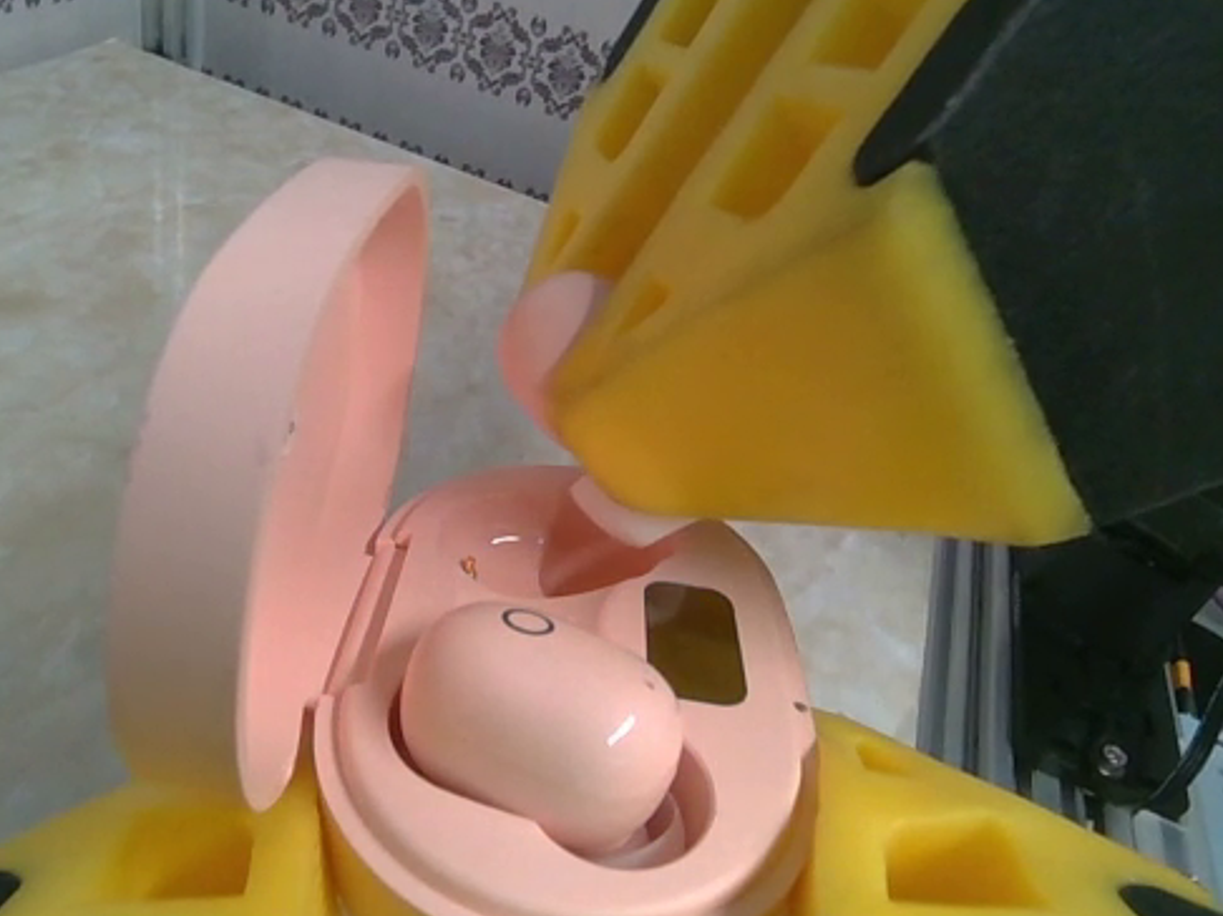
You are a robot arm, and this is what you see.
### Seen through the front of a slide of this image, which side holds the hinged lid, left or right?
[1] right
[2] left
[2] left

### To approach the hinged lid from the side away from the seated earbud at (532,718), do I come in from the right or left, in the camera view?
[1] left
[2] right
[1] left

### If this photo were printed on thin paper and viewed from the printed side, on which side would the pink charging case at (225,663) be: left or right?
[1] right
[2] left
[2] left

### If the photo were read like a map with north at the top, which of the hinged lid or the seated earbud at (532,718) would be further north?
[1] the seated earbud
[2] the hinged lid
[2] the hinged lid

